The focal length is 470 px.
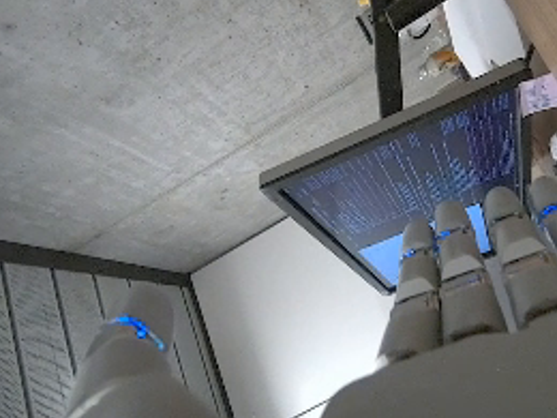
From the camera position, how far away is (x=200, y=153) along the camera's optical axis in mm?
1825

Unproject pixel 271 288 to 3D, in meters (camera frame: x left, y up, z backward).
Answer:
(0.014, -0.384, -2.526)

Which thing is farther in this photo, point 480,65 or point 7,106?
point 7,106

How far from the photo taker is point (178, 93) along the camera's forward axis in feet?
4.987

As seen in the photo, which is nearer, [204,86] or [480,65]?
[480,65]

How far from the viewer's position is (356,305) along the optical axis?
90.36 inches

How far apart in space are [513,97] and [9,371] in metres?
1.668

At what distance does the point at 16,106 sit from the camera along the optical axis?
1.369 m

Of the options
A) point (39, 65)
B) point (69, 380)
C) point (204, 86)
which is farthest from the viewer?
point (69, 380)

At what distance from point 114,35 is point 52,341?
3.538 feet

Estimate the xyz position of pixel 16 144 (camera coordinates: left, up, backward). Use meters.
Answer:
(0.711, 0.164, -1.492)

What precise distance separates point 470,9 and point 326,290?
160.3 centimetres

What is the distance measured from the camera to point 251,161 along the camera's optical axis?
198.5 cm

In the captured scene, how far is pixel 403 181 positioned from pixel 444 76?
3.864 ft

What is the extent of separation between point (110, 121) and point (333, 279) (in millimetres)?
1284

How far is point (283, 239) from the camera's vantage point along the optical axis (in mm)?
2559

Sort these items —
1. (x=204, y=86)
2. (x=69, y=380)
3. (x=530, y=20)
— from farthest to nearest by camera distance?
(x=69, y=380) > (x=204, y=86) > (x=530, y=20)

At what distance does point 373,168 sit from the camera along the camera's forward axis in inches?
25.65

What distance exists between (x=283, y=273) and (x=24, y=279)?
3.680 ft

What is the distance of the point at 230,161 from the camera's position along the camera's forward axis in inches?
75.97

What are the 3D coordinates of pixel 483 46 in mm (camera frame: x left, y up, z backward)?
(-474, 344, -1028)

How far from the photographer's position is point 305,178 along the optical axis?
0.646 m

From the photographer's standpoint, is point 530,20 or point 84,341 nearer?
point 530,20
